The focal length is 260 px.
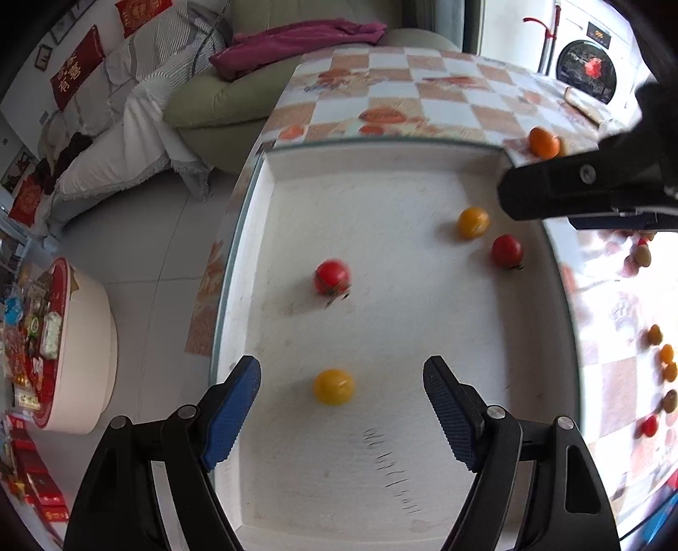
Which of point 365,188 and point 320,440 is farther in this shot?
point 365,188

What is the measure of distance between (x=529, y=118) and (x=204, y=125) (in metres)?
0.881

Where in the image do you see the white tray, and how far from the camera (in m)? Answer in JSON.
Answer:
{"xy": [263, 263], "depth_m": 0.187}

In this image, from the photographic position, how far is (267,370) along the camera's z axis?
15.6 cm

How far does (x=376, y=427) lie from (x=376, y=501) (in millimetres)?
49

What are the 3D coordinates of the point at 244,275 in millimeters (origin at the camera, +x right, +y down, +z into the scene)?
(-66, -10, 169)

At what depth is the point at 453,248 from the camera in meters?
0.171

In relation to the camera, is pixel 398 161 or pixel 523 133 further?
pixel 523 133

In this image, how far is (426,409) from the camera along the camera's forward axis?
0.134m

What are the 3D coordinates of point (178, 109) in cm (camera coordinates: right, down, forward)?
(-53.8, -59.4, 58.4)

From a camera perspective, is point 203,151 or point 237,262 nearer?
point 237,262

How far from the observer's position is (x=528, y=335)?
0.459ft

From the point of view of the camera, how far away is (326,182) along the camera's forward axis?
0.210m

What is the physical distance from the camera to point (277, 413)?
0.144 meters

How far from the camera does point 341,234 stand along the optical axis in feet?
0.613

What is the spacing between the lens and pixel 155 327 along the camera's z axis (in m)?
0.844

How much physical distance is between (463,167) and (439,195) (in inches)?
1.69

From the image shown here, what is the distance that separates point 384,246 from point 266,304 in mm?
91
